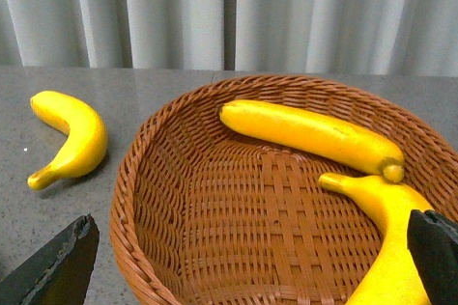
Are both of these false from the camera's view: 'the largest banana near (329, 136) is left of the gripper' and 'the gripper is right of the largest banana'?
Yes.

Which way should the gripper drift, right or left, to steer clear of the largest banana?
Left.

